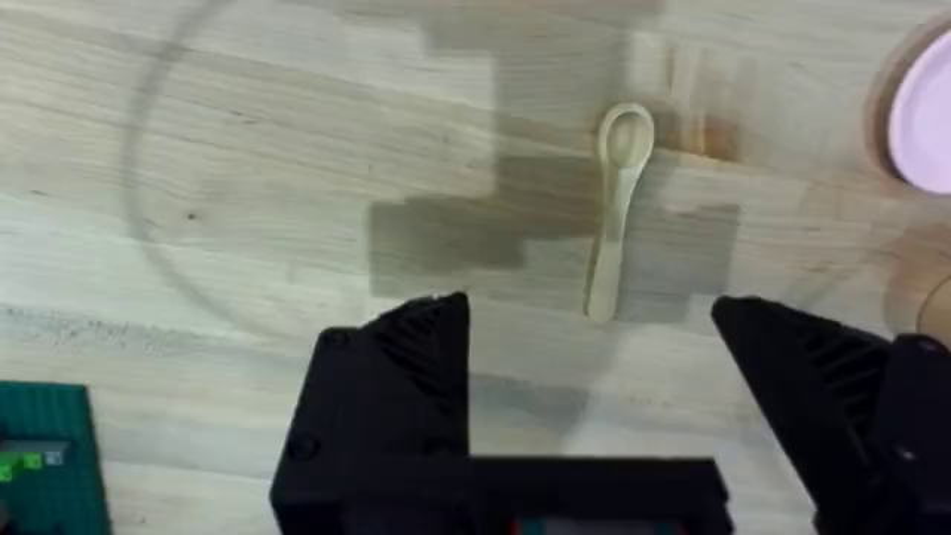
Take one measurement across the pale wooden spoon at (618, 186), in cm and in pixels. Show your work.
Actual span ≈ 11.1 cm
Opposite edges: (596, 321), (632, 102)
Span in the image = √((632 - 596)² + (321 - 102)²) = 222 px
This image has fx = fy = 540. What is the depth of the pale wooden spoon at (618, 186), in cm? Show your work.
Depth = focal length × actual span / span in the image = 540 × 11.1 / 222 = 27.0 cm
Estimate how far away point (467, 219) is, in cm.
26.4
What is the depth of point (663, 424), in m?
0.32
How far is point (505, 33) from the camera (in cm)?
23.5
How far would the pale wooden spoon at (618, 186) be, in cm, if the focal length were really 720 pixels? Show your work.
Depth = focal length × actual span / span in the image = 720 × 11.1 / 222 = 36.0 cm
